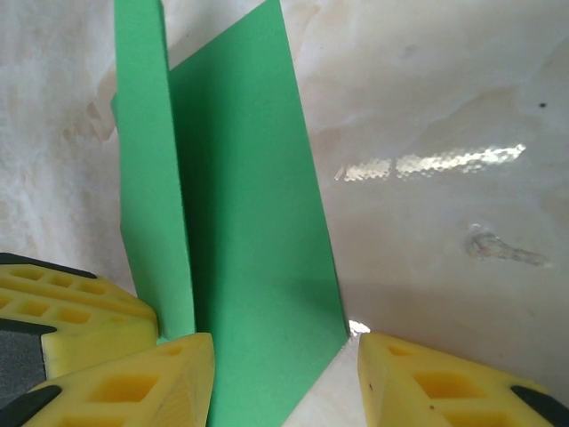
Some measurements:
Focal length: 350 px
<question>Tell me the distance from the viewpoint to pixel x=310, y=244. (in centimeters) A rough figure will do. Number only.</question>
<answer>10</answer>
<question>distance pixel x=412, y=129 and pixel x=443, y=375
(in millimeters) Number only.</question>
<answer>52</answer>
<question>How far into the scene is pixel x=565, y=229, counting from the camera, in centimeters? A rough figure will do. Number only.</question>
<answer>6</answer>
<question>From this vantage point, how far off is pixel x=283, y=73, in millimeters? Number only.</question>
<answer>95</answer>
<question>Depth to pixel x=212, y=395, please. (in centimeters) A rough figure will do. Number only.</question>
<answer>14</answer>
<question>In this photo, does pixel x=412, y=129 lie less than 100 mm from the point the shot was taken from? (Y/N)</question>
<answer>Y</answer>
